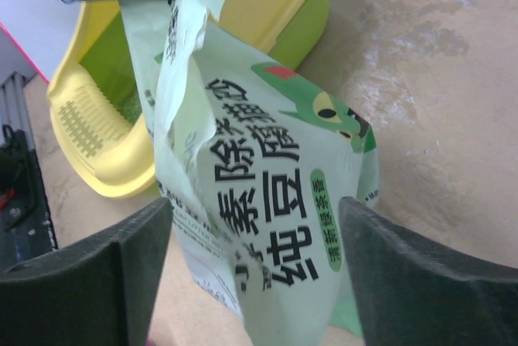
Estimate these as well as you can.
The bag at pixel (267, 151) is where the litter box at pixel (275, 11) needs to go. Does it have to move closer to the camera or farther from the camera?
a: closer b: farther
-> a
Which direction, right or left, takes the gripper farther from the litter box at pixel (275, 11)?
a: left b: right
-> a
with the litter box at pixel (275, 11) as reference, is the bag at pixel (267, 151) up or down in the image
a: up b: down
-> b
